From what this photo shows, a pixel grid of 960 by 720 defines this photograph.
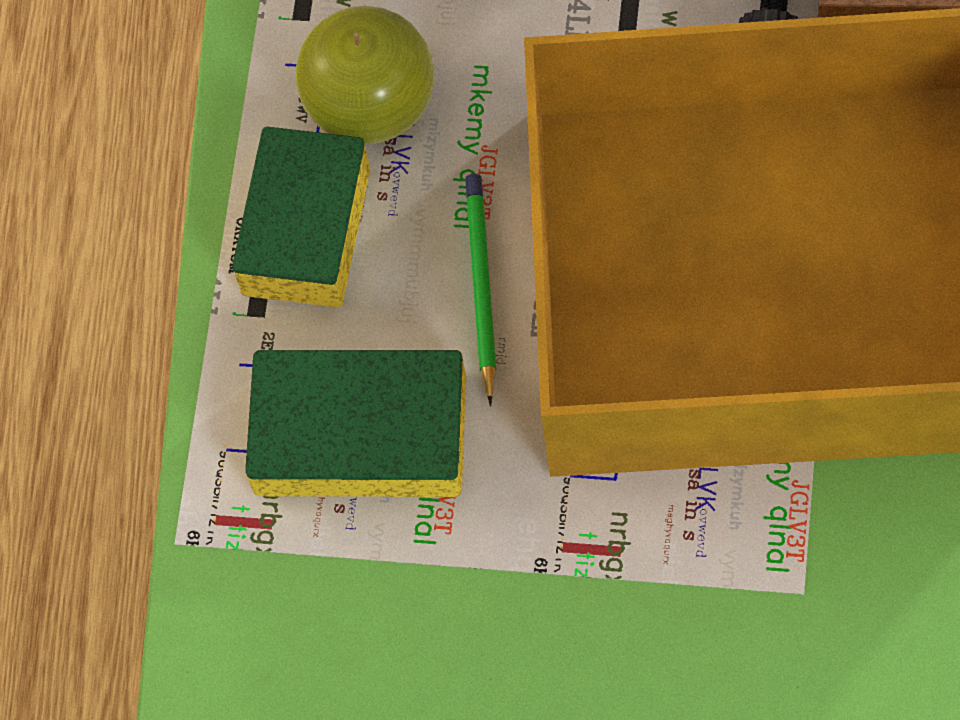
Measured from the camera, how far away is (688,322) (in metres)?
1.80

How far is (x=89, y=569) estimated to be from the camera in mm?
2588

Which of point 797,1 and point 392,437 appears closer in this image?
point 392,437

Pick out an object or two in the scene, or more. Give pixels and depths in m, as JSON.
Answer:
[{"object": "pen", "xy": [481, 281], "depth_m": 1.817}]

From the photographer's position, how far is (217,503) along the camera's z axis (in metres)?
1.78

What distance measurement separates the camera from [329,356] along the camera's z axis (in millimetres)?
1780

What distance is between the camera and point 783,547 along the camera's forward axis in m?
1.75

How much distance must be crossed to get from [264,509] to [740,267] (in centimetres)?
29.7

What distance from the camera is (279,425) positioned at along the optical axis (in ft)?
5.79

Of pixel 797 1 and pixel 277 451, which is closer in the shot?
pixel 277 451

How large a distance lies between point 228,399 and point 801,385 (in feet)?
1.04

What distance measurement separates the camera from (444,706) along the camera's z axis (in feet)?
5.67

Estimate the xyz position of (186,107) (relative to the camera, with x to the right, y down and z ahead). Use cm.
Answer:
(-24.8, -21.3, 275.1)

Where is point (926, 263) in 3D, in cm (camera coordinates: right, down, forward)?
(24.8, -5.4, 180.8)

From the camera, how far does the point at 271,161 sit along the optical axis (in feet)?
5.99

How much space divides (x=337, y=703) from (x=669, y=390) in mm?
251

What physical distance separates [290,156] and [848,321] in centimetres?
32.4
